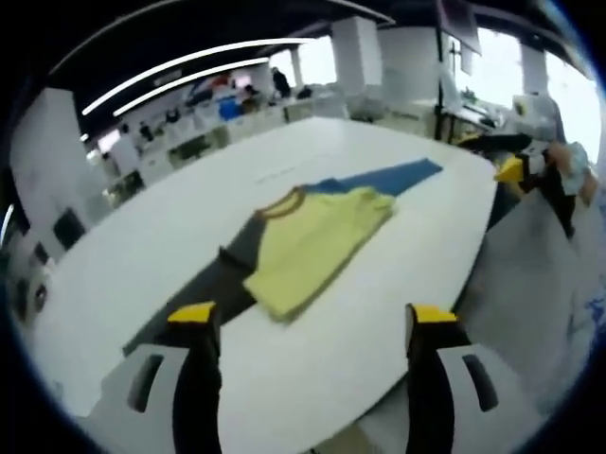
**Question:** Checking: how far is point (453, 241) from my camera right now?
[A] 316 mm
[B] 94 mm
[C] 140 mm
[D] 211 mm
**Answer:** A

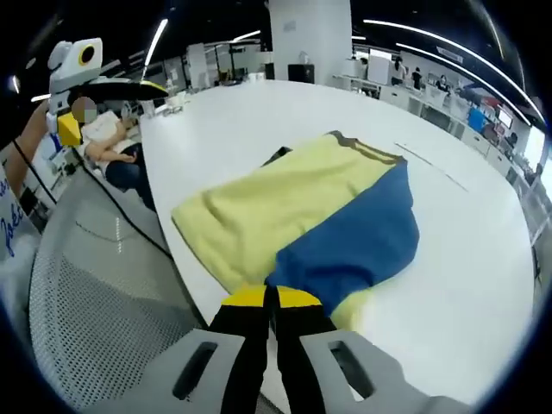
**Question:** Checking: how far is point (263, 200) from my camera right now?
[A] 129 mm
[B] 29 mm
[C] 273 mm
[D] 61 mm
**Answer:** C

